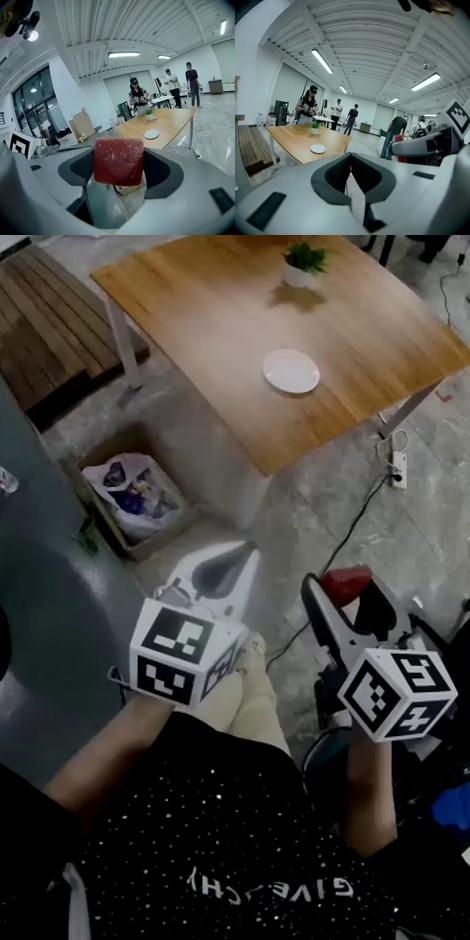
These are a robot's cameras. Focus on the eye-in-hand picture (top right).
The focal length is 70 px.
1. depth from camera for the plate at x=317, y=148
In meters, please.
0.63 metres
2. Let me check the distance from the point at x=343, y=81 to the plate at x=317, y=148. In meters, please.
3.89 metres
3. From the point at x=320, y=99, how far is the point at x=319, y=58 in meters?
3.64 metres
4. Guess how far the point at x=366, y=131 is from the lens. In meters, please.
4.93 metres
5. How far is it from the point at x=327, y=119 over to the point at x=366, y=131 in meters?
3.24 metres
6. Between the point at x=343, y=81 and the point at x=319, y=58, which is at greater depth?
The point at x=343, y=81
